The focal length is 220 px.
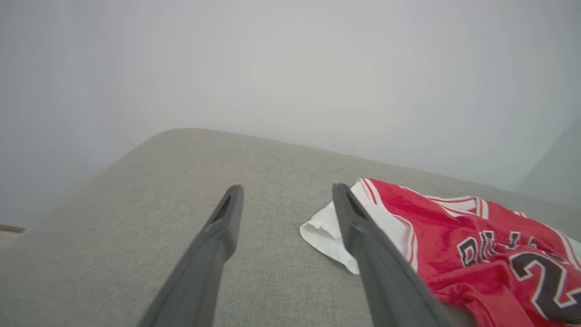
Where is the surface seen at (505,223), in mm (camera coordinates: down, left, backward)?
(71, -312, -313)

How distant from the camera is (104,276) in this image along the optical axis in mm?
202

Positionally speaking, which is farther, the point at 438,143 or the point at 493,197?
the point at 438,143

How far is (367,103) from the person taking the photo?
59.3 cm

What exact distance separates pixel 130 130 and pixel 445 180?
87.8 centimetres

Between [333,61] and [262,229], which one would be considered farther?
[333,61]

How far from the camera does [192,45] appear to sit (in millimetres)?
550

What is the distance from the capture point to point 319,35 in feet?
1.683

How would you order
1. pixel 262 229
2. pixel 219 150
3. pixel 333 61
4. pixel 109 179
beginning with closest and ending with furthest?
1. pixel 262 229
2. pixel 109 179
3. pixel 219 150
4. pixel 333 61

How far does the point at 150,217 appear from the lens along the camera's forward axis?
0.859ft

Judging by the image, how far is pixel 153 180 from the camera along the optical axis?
320 millimetres

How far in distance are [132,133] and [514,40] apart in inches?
42.05

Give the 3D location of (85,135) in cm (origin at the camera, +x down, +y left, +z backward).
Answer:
(-12.8, 66.6, -69.6)

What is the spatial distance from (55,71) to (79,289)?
2.255 ft

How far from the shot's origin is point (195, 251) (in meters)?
0.068

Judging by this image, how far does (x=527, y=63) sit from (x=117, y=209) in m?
0.891

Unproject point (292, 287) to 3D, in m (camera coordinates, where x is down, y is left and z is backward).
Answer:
(0.110, -0.001, -0.218)

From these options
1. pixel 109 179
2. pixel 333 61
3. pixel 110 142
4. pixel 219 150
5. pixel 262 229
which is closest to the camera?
pixel 262 229

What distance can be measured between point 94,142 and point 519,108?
1286 millimetres

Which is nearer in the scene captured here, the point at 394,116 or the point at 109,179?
the point at 109,179

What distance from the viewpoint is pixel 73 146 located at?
0.666 m

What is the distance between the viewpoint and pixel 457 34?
1.621ft

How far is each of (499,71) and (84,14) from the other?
3.457 ft
